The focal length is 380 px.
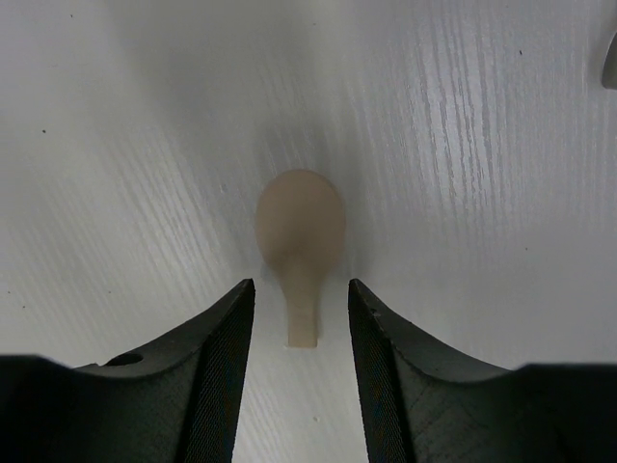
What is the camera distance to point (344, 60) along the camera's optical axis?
4.89 inches

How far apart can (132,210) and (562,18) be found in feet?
0.536

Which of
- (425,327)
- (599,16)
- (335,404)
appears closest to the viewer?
(599,16)

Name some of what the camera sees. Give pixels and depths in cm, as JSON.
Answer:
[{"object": "small beige spoon-like stick", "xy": [301, 231], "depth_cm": 14.8}]

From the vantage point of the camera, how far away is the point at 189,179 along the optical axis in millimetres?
145

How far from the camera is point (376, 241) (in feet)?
0.482

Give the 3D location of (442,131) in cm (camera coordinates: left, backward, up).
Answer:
(-4.6, -13.0, 3.6)

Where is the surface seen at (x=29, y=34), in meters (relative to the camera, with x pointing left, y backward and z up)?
(0.098, -0.131, 0.070)

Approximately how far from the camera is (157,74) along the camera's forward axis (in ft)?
0.432

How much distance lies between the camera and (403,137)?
132 mm

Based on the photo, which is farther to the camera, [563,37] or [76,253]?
[76,253]

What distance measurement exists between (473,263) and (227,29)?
0.123 metres

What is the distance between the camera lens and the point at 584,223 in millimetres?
136

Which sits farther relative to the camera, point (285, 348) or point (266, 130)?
point (285, 348)

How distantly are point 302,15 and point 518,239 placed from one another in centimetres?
11.0

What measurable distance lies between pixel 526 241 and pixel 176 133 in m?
0.137

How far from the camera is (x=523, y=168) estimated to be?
131mm

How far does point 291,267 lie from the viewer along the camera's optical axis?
15.5 centimetres
